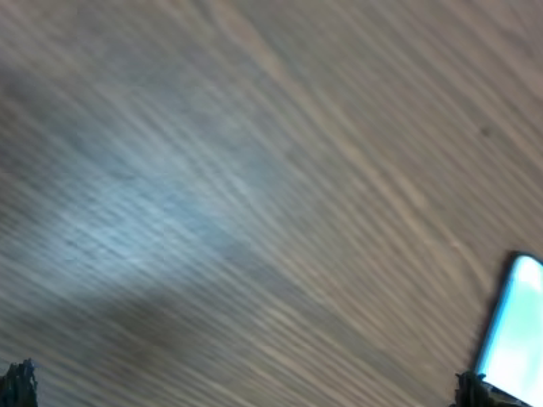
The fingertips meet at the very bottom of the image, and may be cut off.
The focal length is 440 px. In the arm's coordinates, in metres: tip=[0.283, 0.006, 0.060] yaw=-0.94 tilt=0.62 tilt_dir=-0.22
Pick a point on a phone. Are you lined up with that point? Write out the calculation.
Phone: at (538, 308)
Spot straight below the gripper: (156, 327)
Gap right in the image ~ 0.222 m
Gap up in the image ~ -0.013 m (measured in the arm's xy plane; from this camera angle, the point appears above the landing spot)
Image right, in the arm's axes = (cos(yaw), sin(yaw)) = (cos(-0.94), sin(-0.94)) = (0.590, -0.808)
Image up, in the arm's axes = (-sin(yaw), cos(yaw)) = (0.808, 0.590)
Move = gap right * image right + gap up * image up = 0.222 * (0.590, -0.808) + (-0.013) * (0.808, 0.590) = (0.120, -0.187) m
Goal = tip + move = (0.283, 0.006) + (0.120, -0.187) = (0.403, -0.181) m
Distance to move = sqrt(0.120**2 + (-0.187)**2) = 0.222 m
Lined up (within 0.02 m)? 0.222 >= 0.02, so no
